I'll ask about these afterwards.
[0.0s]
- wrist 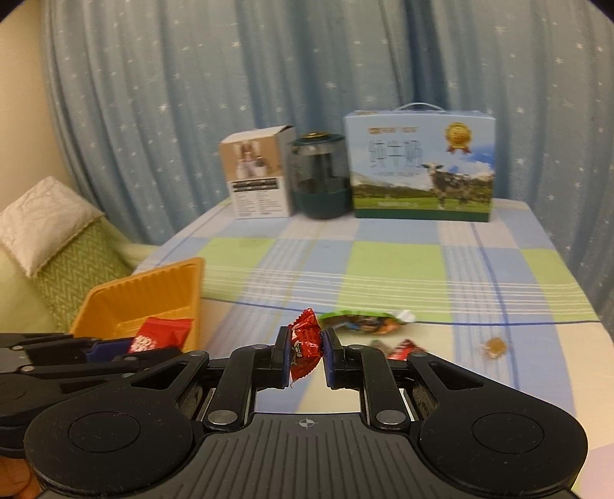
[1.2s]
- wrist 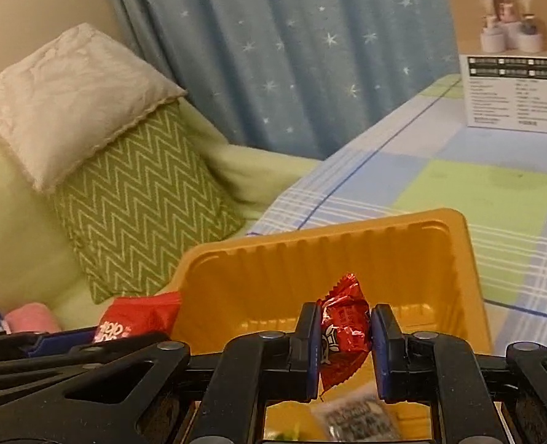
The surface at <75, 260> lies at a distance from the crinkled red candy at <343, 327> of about 1.13m.
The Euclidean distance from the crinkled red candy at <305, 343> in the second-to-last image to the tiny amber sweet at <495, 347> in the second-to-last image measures 0.24m.
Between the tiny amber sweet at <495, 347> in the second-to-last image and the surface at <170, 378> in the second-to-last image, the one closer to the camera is the surface at <170, 378> in the second-to-last image.
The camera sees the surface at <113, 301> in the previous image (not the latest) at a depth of 0.38m.
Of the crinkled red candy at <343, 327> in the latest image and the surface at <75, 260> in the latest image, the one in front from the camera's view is the crinkled red candy at <343, 327> in the latest image.
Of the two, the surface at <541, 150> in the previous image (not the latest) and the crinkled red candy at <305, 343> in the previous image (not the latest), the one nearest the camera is the crinkled red candy at <305, 343> in the previous image (not the latest).
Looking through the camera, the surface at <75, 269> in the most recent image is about 1.14m away.
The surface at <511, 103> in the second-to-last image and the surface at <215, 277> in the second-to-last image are 0.75m apart.
